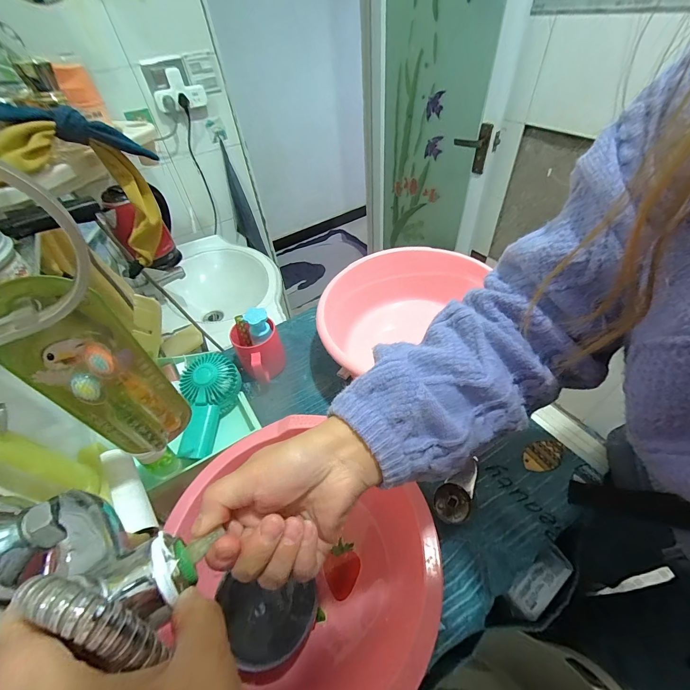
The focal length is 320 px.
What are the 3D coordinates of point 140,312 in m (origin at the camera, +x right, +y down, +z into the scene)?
(-0.320, -0.051, 0.498)

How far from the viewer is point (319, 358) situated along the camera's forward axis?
0.644m

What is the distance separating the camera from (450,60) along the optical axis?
3.252 ft

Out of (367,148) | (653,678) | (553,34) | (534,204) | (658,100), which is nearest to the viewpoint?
(658,100)

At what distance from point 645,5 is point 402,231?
0.935m

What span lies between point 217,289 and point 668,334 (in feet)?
3.346

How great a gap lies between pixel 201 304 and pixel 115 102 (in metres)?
0.605

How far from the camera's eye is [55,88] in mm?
305

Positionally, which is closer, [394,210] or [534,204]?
[534,204]

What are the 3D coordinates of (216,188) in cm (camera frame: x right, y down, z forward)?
(-46.9, -57.1, 116.1)

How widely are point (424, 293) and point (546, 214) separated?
0.767 metres

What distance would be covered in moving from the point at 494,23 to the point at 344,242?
1633 mm

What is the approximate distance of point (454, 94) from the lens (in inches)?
41.97

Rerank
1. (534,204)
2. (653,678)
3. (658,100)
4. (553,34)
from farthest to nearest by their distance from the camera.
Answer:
(534,204)
(553,34)
(653,678)
(658,100)

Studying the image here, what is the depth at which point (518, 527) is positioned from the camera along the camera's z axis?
16.32 inches

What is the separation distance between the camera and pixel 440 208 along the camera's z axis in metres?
1.322

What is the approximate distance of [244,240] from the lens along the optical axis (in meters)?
1.306

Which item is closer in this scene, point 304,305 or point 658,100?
point 658,100

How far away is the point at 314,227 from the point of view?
8.135 feet

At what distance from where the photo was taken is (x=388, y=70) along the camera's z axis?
1114 millimetres

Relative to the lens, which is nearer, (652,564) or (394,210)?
(652,564)

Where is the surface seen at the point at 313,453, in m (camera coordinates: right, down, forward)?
(-0.021, 0.072, 0.212)

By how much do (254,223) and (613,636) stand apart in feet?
4.871
